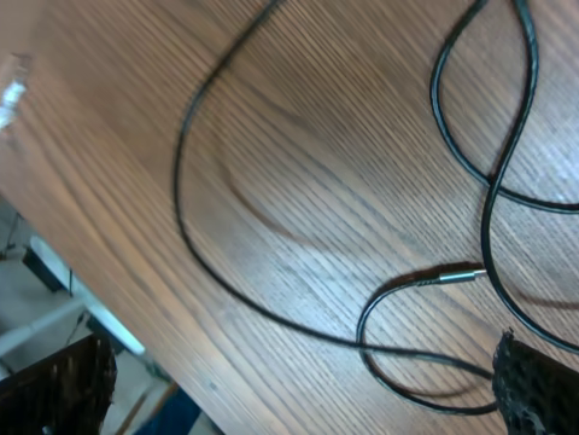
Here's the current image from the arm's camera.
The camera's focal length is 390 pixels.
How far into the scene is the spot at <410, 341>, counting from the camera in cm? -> ~27.1 centimeters
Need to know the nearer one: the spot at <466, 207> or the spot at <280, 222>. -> The spot at <466, 207>
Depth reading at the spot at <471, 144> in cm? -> ~21.8 centimeters
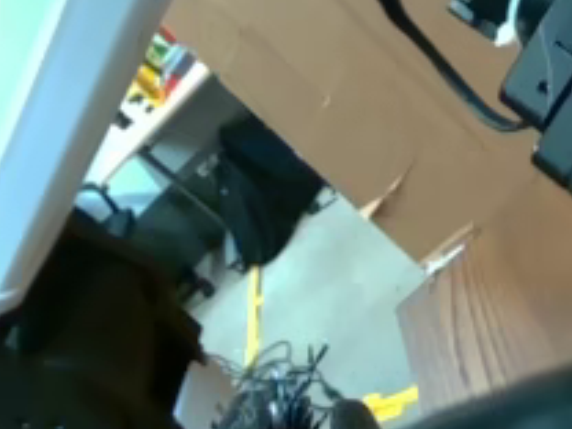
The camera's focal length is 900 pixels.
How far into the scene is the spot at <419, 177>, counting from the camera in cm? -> ~98.5 centimeters
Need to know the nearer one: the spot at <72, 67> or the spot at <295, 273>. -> The spot at <72, 67>
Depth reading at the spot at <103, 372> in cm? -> ~35.4 centimeters
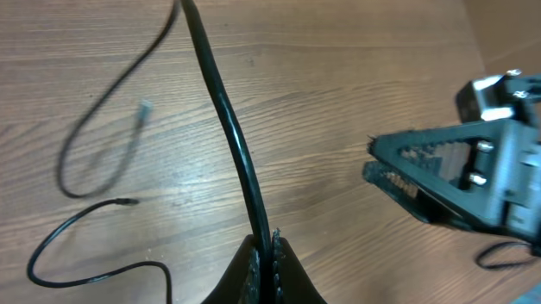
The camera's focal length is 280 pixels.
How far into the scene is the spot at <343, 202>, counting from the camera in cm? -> ~52.2 centimeters
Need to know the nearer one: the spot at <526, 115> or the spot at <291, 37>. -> The spot at <526, 115>
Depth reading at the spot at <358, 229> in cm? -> ~52.3 centimeters
